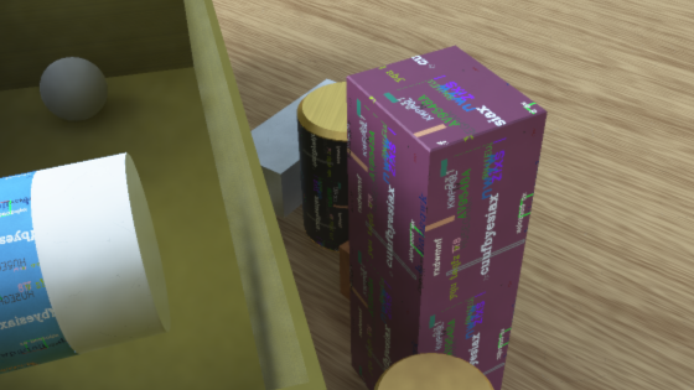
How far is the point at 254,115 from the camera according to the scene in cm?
75.3

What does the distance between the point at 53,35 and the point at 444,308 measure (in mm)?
527

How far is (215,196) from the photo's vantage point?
654 mm

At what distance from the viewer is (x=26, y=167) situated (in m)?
0.688

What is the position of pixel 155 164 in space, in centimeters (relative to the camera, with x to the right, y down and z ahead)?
(-16.2, -2.6, 69.0)

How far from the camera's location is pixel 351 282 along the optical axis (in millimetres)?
468

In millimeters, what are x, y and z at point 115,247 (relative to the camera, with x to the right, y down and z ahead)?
(-98, 22, 345)

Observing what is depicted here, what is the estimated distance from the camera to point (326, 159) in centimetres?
54.7

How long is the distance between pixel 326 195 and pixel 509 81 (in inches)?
12.39

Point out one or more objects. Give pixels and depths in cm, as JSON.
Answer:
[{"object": "ball", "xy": [73, 88], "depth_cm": 70.6}, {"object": "box", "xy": [436, 211], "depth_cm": 35.8}]

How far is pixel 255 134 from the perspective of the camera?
65.1 cm

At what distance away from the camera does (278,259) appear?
0.276m

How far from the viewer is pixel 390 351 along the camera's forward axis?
0.447 metres

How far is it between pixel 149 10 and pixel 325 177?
0.321 metres
